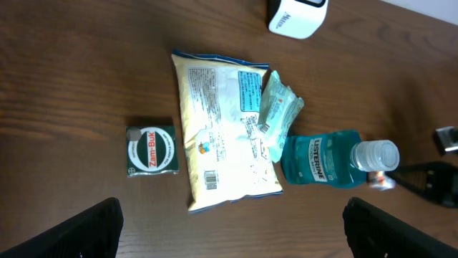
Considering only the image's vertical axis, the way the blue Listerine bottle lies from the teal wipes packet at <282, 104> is down.
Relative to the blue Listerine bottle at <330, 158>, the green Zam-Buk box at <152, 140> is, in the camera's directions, 22.3 centimeters to the left, 2.3 centimeters up and 0.5 centimeters forward.
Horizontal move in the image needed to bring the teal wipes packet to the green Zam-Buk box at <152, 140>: left.
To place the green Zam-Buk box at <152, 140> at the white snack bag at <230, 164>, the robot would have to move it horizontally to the right in the image.
